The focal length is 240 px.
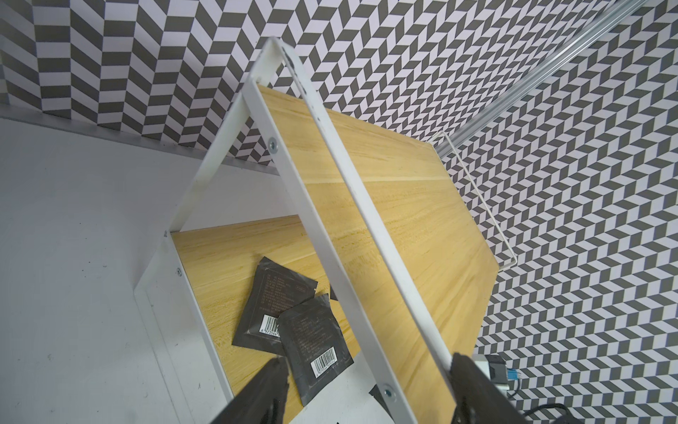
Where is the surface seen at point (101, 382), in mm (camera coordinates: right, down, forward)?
(-283, 166, 264)

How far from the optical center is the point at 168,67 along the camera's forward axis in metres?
0.339

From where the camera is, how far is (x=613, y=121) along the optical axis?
0.568 metres

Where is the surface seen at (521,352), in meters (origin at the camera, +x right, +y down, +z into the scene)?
(0.492, 0.352, 0.696)

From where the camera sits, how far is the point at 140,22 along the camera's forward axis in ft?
0.940

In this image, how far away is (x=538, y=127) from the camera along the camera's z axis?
2.182ft

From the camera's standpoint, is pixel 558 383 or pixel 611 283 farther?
pixel 558 383

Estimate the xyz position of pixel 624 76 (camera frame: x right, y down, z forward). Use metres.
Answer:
(0.634, -0.326, 0.554)

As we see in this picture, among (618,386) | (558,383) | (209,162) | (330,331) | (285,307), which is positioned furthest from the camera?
(558,383)

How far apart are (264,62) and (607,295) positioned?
84.5 cm

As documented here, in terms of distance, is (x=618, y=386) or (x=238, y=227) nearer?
(x=238, y=227)

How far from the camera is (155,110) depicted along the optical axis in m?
0.382

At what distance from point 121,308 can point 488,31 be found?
2.499ft

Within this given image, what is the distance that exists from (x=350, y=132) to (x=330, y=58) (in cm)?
31.0

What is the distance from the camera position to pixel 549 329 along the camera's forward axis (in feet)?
2.145

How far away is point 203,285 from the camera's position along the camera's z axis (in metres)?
0.225

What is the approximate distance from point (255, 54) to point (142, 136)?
0.796 ft

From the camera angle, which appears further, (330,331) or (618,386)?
(618,386)

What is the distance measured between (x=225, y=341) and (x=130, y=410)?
0.176m

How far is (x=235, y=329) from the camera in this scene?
22.9 centimetres

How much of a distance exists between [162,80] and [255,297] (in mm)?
339

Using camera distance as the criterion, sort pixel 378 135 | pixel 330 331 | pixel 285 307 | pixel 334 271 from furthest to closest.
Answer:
pixel 330 331 → pixel 285 307 → pixel 378 135 → pixel 334 271

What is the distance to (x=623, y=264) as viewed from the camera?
0.560 m
